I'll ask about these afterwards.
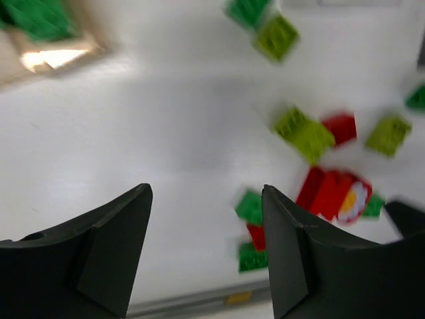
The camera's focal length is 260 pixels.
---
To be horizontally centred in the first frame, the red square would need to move left.
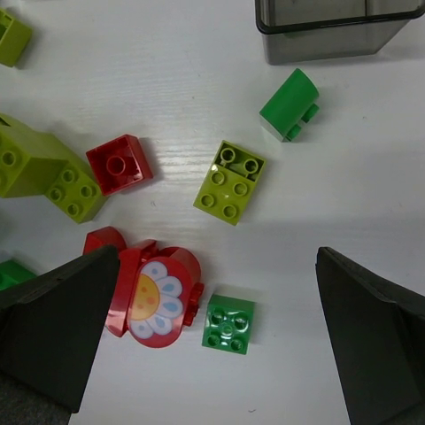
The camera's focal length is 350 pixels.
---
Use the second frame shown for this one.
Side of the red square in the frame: left.
